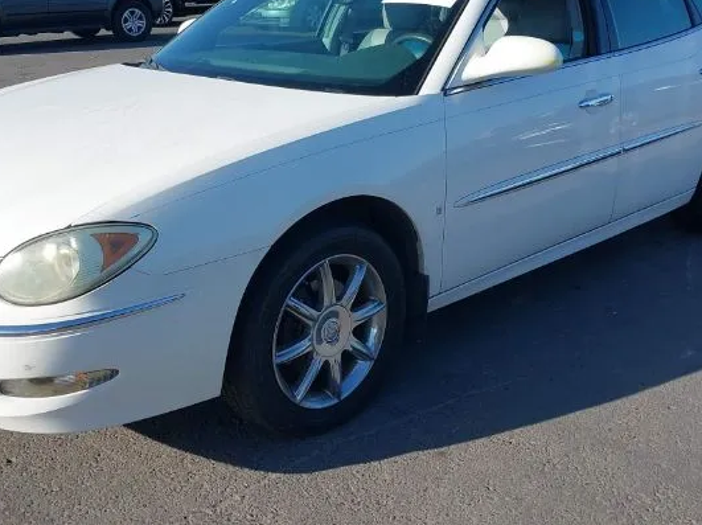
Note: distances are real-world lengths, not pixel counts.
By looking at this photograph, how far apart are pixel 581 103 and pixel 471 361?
3.85ft

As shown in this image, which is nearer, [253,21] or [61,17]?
[253,21]

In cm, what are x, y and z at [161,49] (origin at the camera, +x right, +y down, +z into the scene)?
(-91, -102, 445)

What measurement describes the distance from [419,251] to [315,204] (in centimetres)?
61

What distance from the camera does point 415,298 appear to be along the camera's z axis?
353 centimetres

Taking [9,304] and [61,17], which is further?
[61,17]

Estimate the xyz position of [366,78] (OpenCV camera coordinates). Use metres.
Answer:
(0.06, -0.69, 3.52)

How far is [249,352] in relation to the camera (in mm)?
2920

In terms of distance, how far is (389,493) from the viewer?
2.97m

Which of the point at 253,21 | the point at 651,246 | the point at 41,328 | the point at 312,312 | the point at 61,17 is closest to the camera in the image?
the point at 41,328

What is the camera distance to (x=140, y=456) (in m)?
3.13

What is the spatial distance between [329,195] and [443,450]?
3.10ft

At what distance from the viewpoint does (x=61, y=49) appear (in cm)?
1534

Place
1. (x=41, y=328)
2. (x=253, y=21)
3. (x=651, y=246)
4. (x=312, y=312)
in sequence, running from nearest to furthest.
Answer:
(x=41, y=328)
(x=312, y=312)
(x=253, y=21)
(x=651, y=246)

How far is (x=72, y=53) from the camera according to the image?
14688 mm

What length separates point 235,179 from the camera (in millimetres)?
2805

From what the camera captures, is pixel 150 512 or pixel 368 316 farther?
pixel 368 316

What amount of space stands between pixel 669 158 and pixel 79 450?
3.13m

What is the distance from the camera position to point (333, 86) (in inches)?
138

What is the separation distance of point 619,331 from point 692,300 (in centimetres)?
58

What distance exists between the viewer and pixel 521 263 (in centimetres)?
397

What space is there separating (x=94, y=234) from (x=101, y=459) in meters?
0.90

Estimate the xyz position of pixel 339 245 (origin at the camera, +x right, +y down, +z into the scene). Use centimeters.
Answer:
(-4, -6, 310)
